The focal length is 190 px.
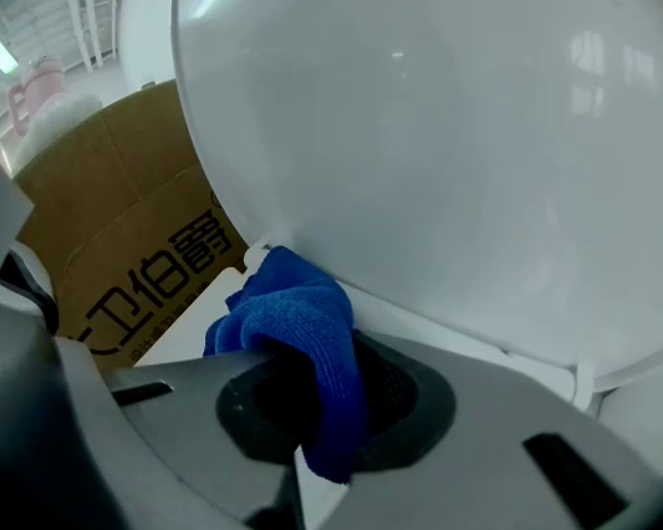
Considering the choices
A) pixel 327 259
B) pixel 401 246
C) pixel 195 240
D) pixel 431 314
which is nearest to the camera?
pixel 401 246

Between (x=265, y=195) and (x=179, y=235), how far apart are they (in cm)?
21.1

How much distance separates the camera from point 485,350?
8.9 centimetres

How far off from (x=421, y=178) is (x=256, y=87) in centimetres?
9.3

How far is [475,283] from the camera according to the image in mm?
70

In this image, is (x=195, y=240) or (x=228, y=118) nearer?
(x=228, y=118)

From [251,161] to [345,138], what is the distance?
0.262 ft

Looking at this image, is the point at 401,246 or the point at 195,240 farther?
the point at 195,240

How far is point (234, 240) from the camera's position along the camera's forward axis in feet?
1.026

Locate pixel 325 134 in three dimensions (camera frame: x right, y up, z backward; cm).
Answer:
(-0.3, 5.4, -6.7)

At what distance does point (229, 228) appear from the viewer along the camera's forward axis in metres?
0.298

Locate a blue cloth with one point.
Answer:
(295, 324)

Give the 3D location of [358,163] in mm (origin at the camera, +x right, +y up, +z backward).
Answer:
(11, 40, -68)

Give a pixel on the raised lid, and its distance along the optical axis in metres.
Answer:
(434, 139), 0.045 metres

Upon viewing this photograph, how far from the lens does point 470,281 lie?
7.1 cm

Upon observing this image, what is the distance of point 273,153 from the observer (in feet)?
0.308

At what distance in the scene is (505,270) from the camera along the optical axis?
57 millimetres

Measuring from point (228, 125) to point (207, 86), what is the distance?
0.122 feet

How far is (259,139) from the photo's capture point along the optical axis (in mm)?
92
